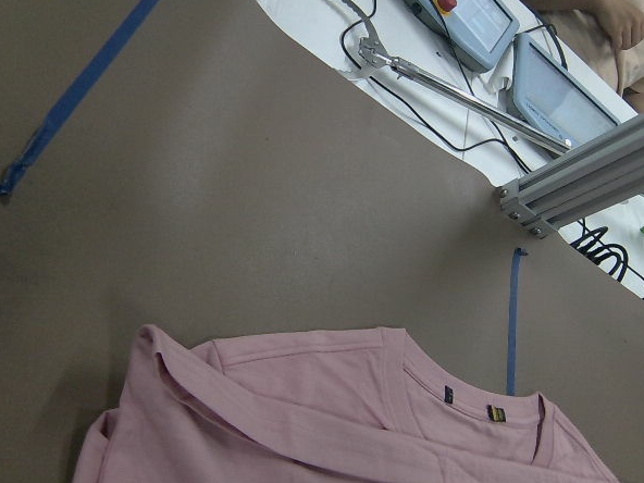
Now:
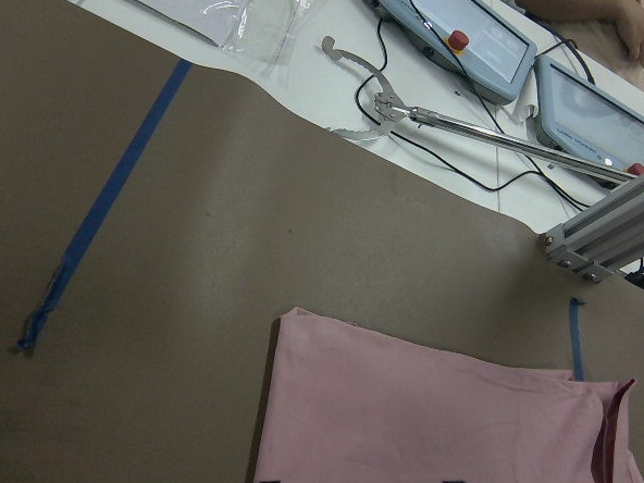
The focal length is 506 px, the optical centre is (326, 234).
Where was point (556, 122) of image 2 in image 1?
[526, 97]
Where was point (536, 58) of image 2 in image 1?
[517, 35]
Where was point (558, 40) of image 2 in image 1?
[540, 23]
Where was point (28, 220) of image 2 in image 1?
[13, 77]
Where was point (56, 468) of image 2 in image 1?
[23, 306]
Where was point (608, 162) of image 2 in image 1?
[568, 142]
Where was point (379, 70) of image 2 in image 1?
[367, 16]
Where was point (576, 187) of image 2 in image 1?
[535, 162]
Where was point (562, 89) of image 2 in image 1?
[537, 68]
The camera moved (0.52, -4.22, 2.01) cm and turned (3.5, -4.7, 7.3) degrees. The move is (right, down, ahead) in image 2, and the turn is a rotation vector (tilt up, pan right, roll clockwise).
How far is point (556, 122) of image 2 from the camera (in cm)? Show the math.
In image 1: (526, 97)
Lens distortion: small
Corrected for the turn = (526, 97) rotated by (-3.5, 4.7, -7.3) degrees = (554, 98)
Disparity in y = 98 - 122 = -24 px
Pixels from centre = 98 - 234 = -136 px
Depth = (focal length * move down - pixels from centre * move ahead) / disparity = (506 * (-4.22) - (-136) * 2.01) / (-24) = (-2135.32 - (-273.36)) / (-24) = -1861.96 / (-24) = 77.6 cm
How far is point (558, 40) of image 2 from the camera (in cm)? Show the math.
In image 1: (540, 23)
Lens distortion: small
Corrected for the turn = (540, 23) rotated by (-3.5, 4.7, -7.3) degrees = (557, 23)
Disparity in y = 23 - 40 = -17 px
Pixels from centre = 23 - 234 = -211 px
Depth = (focal length * move down - pixels from centre * move ahead) / disparity = (506 * (-4.22) - (-211) * 2.01) / (-17) = (-2135.32 - (-424.11)) / (-17) = -1711.21 / (-17) = 100.7 cm
